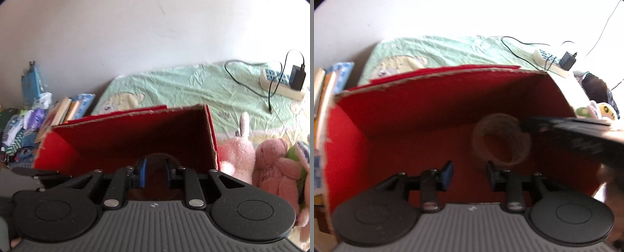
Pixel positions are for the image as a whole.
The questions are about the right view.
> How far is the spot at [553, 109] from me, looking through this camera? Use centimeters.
Roughly 18.2 cm from the viewpoint.
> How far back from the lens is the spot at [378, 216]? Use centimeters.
That's 4.5 cm.
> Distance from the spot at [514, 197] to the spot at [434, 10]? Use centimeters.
I get 51.2 cm.
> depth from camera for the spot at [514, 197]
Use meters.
That's 0.068 m.
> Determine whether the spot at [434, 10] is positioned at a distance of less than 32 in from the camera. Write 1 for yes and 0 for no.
1
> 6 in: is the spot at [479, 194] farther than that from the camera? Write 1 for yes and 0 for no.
1
